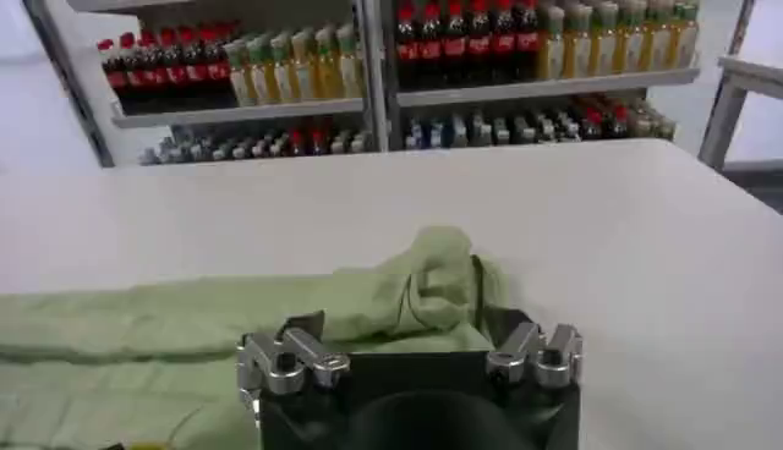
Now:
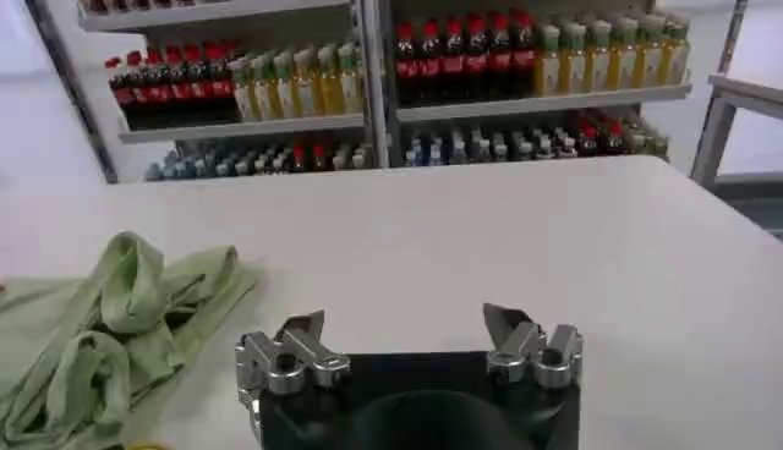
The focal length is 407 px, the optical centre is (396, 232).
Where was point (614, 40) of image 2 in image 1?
[621, 22]
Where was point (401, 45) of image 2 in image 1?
[401, 27]
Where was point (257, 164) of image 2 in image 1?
[255, 149]
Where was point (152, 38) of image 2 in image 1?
[144, 20]
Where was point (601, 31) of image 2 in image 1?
[608, 12]
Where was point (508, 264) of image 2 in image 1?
[512, 252]
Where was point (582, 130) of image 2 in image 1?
[587, 115]
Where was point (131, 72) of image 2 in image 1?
[124, 55]
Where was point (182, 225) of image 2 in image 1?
[174, 211]
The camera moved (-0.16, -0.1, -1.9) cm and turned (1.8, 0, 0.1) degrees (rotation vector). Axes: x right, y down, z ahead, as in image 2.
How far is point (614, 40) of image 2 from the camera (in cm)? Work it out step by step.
In image 1: (621, 22)
Lens distortion: small
Without the rotation = (621, 22) rotated by (-1.8, 0, -0.1) degrees = (617, 38)
Disparity in x = 617 - 614 = 3 px, too small to triangulate
Depth by eye ≈ 118.5 cm
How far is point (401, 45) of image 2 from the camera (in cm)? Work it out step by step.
In image 1: (401, 27)
Lens distortion: small
Without the rotation = (401, 27) rotated by (-1.8, 0, -0.1) degrees = (401, 43)
Disparity in y = 43 - 45 = -2 px, too small to triangulate
Depth by eye ≈ 123.1 cm
